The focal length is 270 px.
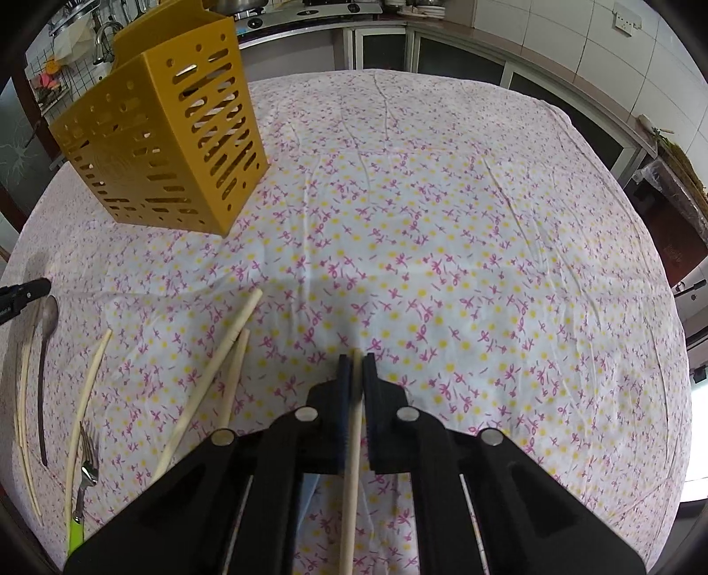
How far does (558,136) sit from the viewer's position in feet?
0.776

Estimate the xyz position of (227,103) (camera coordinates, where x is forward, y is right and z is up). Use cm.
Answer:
(12.5, -7.8, 11.6)

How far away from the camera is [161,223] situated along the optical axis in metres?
0.171

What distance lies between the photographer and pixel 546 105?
0.285 metres

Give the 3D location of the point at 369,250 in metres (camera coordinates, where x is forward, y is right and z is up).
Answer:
(0.156, 0.009, 0.024)

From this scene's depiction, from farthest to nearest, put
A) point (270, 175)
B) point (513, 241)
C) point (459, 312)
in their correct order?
point (270, 175), point (513, 241), point (459, 312)

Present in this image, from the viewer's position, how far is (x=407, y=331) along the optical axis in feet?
0.440

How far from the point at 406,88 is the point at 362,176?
19.9 cm

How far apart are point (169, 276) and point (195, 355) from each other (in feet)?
0.209

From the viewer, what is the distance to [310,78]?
289 millimetres

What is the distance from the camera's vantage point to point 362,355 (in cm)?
12.9

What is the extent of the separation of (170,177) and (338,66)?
46.46 inches

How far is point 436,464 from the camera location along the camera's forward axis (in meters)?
0.054

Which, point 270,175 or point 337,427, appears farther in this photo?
point 270,175

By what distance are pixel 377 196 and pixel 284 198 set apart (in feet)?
0.211

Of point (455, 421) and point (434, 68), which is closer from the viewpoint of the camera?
point (455, 421)

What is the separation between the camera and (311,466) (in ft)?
0.206
